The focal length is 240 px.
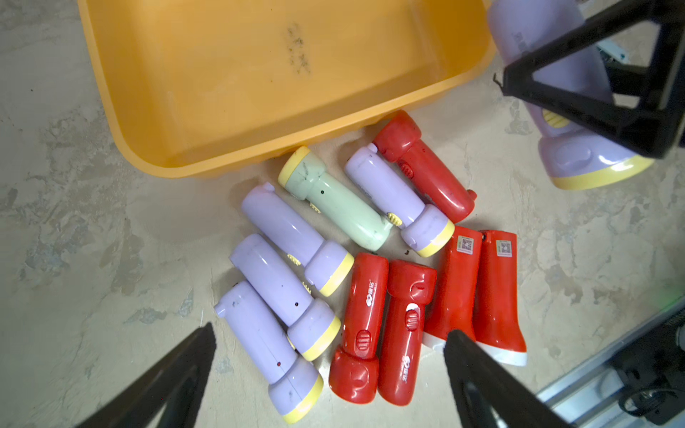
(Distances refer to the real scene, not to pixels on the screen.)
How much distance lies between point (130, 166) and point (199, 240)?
10.9 cm

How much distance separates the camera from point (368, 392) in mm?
209

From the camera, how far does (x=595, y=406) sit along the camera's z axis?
0.836 feet

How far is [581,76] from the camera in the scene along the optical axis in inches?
5.09

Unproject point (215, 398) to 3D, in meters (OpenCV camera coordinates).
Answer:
(-0.116, 0.178, 0.238)

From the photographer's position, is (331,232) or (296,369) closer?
(296,369)

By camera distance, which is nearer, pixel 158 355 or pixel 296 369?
pixel 296 369

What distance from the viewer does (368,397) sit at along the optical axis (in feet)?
0.684

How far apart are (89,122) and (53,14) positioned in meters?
0.135

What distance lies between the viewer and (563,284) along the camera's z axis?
269 millimetres

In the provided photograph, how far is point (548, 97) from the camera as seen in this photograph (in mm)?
138

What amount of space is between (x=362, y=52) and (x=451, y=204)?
0.638 feet

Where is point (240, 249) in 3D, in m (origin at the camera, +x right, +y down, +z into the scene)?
(-0.086, 0.036, 0.224)

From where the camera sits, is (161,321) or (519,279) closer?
(161,321)

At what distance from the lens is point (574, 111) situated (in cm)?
13.2

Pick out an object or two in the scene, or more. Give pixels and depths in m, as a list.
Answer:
- lilac flashlight (571, 159): 0.143 m

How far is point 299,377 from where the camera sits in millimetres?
208

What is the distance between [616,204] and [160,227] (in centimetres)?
52.0
